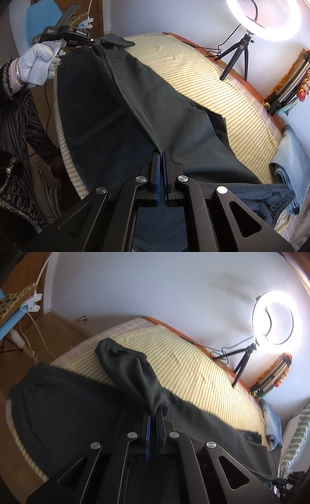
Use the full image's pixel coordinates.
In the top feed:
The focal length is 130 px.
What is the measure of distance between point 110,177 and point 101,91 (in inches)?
7.58

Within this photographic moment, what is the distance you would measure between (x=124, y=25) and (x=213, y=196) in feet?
4.38

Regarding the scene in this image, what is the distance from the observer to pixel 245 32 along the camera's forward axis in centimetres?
28.2

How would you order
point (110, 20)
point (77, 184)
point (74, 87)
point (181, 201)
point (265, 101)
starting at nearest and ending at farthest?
point (181, 201) → point (77, 184) → point (74, 87) → point (265, 101) → point (110, 20)

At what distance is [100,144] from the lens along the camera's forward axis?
204 millimetres

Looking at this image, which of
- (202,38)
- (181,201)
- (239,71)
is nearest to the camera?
(181,201)

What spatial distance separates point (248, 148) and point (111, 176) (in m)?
0.30

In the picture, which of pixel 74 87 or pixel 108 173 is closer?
pixel 108 173

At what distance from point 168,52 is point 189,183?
1.486 feet

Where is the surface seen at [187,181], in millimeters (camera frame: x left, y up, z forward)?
(-21, -36, 75)

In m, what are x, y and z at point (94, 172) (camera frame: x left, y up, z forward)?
(0.099, -0.076, 0.179)

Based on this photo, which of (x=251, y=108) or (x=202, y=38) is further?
(x=202, y=38)

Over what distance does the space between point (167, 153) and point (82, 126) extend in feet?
0.61

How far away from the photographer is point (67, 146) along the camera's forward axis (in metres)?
0.20

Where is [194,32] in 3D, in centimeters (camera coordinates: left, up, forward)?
(-18.9, 45.6, 47.3)

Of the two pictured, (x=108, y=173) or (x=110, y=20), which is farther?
(x=110, y=20)

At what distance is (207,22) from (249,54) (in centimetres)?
23.3

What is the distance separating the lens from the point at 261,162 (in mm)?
224

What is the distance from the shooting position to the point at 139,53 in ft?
1.27

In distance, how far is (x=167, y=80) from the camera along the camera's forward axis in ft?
1.04

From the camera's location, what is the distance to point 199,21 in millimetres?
409

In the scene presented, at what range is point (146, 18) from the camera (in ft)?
2.13

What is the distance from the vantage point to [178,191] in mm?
72
